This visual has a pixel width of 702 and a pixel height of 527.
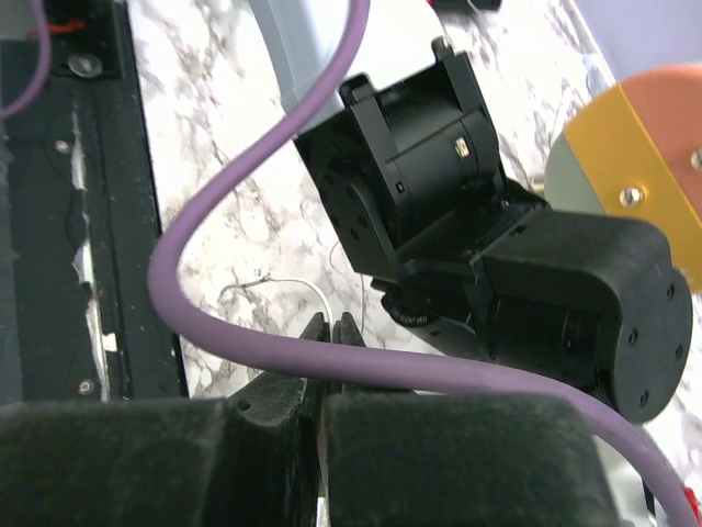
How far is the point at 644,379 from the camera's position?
14.8 cm

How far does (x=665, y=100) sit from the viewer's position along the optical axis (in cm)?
40.1

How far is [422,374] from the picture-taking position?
0.293ft

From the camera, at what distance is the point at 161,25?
511 millimetres

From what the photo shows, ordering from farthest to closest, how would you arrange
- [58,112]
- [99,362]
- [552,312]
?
[58,112] > [99,362] > [552,312]

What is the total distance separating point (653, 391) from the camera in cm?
15.4

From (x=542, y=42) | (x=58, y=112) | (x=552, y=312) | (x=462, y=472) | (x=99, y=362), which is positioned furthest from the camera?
(x=542, y=42)

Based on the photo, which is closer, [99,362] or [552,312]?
[552,312]

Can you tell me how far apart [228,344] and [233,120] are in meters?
0.47

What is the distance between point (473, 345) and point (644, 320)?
0.07 metres

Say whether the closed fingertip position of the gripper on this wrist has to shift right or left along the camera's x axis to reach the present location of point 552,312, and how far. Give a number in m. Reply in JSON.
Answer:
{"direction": "right", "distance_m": 0.076}

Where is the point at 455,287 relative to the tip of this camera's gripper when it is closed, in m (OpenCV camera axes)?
(0.049, -0.011, 0.034)

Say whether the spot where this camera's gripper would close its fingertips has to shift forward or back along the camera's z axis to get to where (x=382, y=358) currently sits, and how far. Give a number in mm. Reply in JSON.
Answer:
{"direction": "back", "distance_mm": 60}

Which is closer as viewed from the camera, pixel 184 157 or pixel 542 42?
pixel 184 157

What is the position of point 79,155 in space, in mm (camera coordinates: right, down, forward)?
(-280, -113, 433)

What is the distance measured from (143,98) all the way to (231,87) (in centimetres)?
10.0

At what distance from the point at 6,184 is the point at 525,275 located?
0.47 metres

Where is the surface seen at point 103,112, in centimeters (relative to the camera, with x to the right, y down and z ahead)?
(-26.9, -16.5, 45.6)

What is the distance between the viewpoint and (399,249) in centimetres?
18.4

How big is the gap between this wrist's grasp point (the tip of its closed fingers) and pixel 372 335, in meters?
0.32

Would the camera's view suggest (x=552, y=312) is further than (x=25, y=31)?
No

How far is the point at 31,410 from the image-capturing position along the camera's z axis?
1.32 inches

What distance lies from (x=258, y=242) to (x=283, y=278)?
0.05 metres

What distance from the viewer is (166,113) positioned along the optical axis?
0.48 meters

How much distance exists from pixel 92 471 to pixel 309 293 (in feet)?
1.41

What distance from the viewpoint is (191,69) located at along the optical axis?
503mm

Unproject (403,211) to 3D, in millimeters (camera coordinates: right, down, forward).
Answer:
(19, -22, 171)
